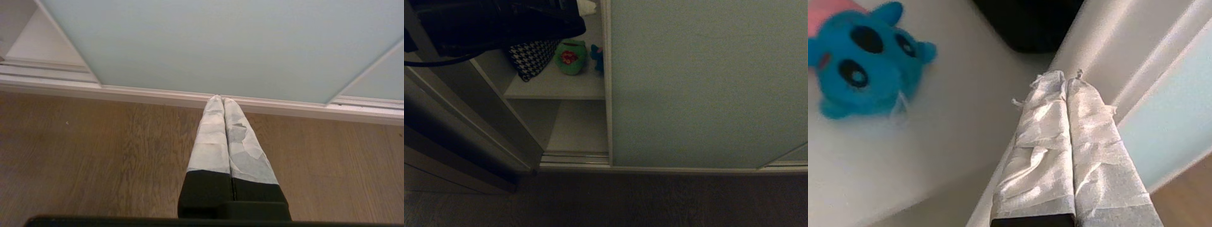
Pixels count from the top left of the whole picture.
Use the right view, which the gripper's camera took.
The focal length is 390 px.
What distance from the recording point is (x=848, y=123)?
42.2cm

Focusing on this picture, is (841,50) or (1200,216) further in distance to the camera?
(1200,216)

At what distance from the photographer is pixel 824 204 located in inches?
14.43

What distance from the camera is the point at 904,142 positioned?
0.428m

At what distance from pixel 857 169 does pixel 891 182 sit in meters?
0.037

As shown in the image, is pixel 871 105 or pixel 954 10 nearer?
pixel 871 105

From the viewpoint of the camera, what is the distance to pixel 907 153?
422 millimetres

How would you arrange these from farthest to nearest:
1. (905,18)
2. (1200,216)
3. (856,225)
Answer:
(1200,216) → (905,18) → (856,225)

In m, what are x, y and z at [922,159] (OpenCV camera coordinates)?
(-0.094, 0.049, 0.423)

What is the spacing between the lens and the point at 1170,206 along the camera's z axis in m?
1.151

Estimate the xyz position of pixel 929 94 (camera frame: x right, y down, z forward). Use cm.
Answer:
(-9.8, -2.3, 47.6)

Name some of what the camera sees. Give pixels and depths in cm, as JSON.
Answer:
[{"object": "blue toy", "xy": [848, 53], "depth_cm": 41.7}, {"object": "shelf", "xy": [821, 181], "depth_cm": 37.8}]

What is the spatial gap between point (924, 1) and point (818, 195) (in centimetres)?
32.8

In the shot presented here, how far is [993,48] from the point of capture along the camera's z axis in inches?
21.98

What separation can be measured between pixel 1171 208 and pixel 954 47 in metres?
0.907

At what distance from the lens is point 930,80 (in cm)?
49.0

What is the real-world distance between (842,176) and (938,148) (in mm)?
101

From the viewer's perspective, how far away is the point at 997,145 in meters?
0.463
